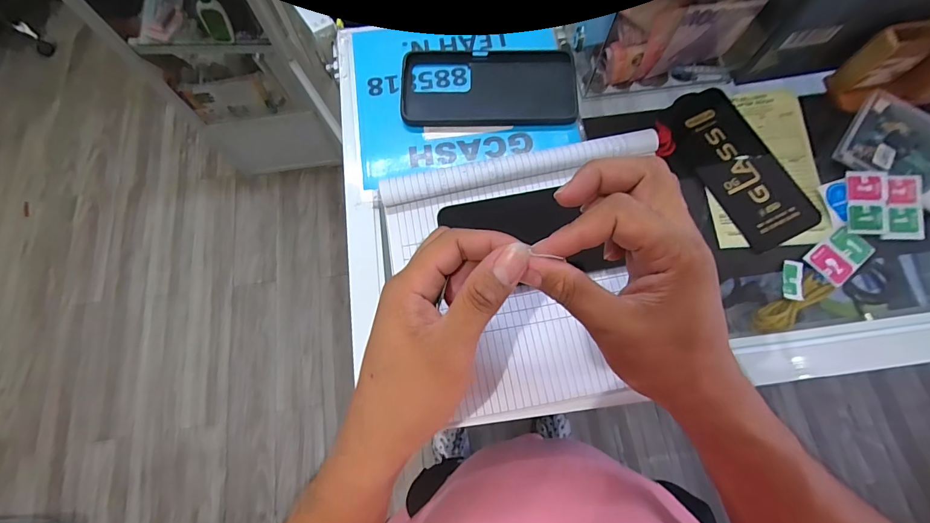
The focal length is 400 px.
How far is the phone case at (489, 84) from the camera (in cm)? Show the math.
Endpoints: (400, 89), (577, 88)
True span ≈ 17.5 cm
Span in the image = √((577 - 400)² + (89 - 88)²) = 177 px
Depth = focal length × true span / span in the image = 400 × 17.5 / 177 = 39.5 cm
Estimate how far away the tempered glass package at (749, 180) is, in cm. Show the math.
Endpoints: (675, 101), (787, 241)
True span ≈ 16.6 cm
Span in the image = √((787 - 675)² + (241 - 101)²) = 179 px
Depth = focal length × true span / span in the image = 400 × 16.6 / 179 = 37.1 cm
